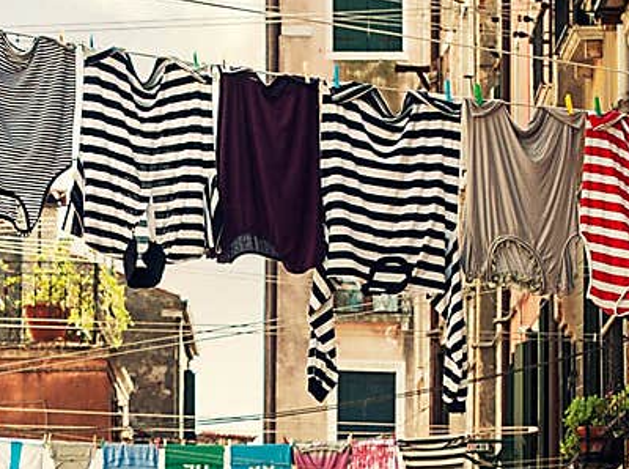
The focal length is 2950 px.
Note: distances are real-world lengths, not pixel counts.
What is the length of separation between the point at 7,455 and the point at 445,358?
37.1ft

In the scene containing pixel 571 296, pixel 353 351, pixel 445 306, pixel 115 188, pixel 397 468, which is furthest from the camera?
pixel 353 351

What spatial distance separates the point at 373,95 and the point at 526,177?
1.18 metres

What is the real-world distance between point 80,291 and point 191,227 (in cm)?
2489

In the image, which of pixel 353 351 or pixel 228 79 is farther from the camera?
pixel 353 351

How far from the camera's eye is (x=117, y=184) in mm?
18511

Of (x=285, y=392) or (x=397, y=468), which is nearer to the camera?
(x=397, y=468)

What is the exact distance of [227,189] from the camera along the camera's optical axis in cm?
1882

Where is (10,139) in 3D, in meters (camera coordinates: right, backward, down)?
(-1.92, -18.53, -0.60)

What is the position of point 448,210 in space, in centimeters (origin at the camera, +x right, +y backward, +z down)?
(86, -1903, -16)

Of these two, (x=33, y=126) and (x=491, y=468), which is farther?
(x=491, y=468)

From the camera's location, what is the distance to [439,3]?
45303 mm

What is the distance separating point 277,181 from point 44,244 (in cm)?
2661

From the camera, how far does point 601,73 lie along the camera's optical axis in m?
27.5

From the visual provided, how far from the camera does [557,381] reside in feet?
97.4

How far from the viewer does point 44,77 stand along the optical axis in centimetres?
1859

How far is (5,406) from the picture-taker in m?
41.3

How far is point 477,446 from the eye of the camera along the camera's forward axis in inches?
1390

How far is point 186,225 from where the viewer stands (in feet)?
61.3

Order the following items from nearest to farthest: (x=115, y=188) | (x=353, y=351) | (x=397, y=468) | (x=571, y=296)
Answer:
(x=115, y=188)
(x=571, y=296)
(x=397, y=468)
(x=353, y=351)

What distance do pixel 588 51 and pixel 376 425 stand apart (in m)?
20.6

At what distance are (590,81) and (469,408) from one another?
1248cm

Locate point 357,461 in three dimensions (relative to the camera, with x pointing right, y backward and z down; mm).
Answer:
(532, -36504, 2803)
